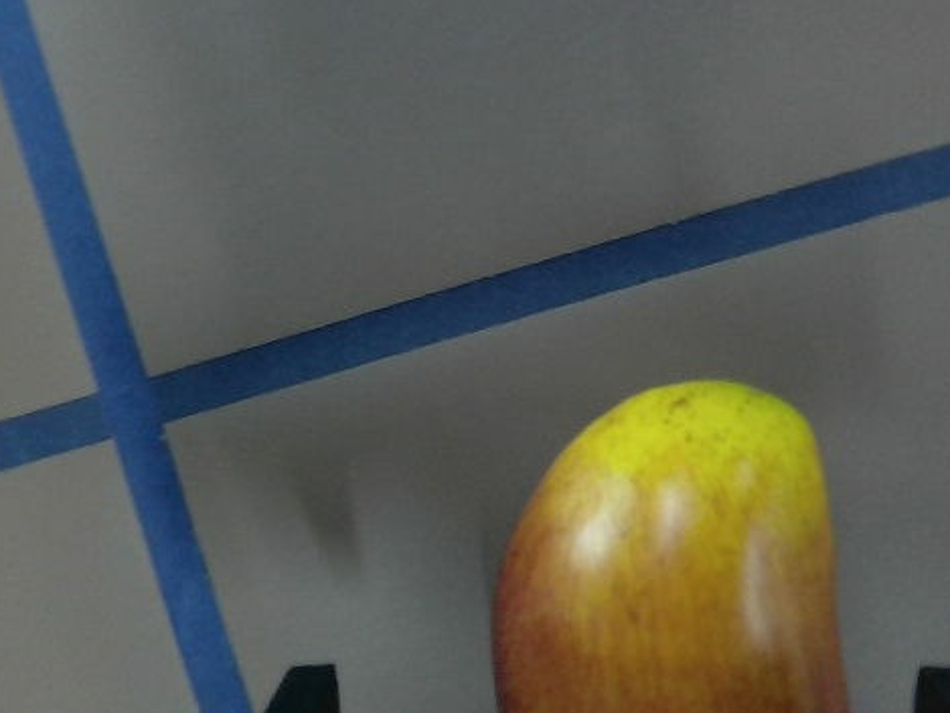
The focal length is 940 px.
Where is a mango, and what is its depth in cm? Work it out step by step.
Position in the image: (675, 649)
Edge pixels: (496, 658), (838, 618)
Size in pixels = sqrt((838 - 496)**2 + (658 - 618)**2) = 344 px
True size ~ 6.0 cm
Distance = focal length * true size / size in pixels = 940 * 6.0 / 344 = 16.4 cm
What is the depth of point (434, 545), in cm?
19.1
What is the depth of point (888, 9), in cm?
17.9
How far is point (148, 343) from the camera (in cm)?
18.5
